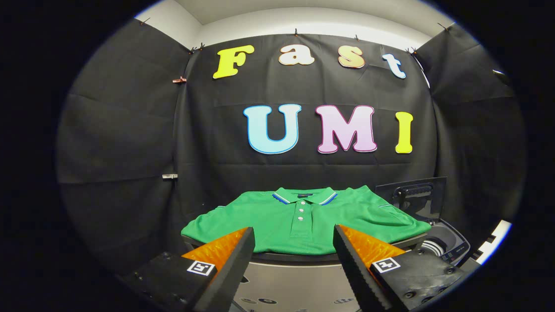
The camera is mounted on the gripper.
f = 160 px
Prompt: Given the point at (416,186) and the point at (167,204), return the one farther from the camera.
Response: point at (167,204)

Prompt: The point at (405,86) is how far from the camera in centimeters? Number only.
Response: 80.1

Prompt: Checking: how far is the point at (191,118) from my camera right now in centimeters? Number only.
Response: 91.4

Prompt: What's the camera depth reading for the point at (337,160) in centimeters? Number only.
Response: 86.5

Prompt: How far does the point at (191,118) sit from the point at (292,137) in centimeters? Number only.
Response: 65.1

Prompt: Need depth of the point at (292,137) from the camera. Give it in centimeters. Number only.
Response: 87.6

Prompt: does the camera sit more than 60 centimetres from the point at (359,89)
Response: yes

